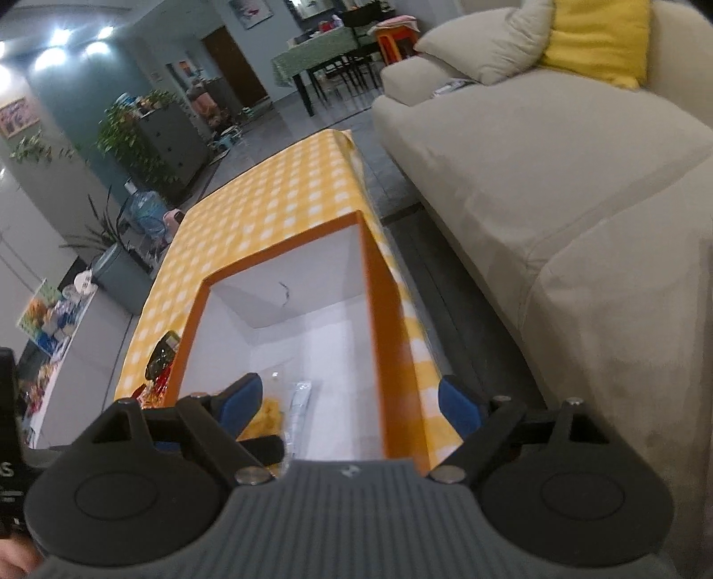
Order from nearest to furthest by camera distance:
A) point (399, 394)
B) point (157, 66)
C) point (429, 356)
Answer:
point (399, 394)
point (429, 356)
point (157, 66)

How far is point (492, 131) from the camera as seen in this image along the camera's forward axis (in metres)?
0.57

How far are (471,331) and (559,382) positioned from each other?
17.79 inches

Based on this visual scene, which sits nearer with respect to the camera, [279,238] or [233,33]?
[279,238]

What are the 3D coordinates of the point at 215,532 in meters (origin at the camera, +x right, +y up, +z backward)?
(-0.021, -0.035, -0.038)

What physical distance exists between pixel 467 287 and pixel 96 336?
180.3cm

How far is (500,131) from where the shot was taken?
55.5 centimetres

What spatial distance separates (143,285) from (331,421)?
71.71 inches

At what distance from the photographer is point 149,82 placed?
309.8 cm

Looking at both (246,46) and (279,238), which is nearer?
(279,238)

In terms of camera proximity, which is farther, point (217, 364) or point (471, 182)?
point (471, 182)

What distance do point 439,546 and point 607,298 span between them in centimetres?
36.6

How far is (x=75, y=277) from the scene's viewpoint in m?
1.61

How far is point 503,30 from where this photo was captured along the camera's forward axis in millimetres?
671

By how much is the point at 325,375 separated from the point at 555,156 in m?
0.49

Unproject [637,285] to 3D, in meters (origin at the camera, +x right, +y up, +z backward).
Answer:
(0.308, 0.015, -0.263)

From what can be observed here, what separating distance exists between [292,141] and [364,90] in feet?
3.54

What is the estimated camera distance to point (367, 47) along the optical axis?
252.8 cm

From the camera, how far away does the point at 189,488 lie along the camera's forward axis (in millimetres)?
48

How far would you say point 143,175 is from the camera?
252.3cm

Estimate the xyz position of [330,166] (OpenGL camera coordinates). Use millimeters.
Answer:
(-50, 309, -736)

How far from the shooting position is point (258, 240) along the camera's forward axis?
64.2cm

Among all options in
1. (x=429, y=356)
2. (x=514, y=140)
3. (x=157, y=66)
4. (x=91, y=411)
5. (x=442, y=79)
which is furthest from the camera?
(x=157, y=66)
